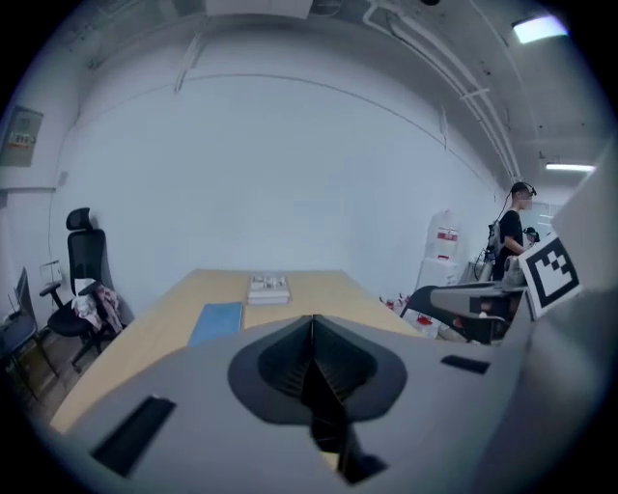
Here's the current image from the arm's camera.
depth check: the point at (206, 148) vs the point at (419, 150), which is farther
(1) the point at (206, 148) (2) the point at (419, 150)
=> (2)
Estimate the distance that separates the point at (232, 275) and the point at (282, 341).
(1) 66.0 inches (2) 34.7 inches
=> (2)
Estimate the camera's range to the point at (282, 341).
(1) 2.8 inches (2) 5.1 inches (3) 9.1 inches (4) 16.2 inches
=> (1)
Estimate the distance that separates the point at (270, 140) and the point at (419, 150).
(1) 18.5 inches (2) 38.3 inches (3) 55.0 inches (4) 26.6 inches
=> (3)
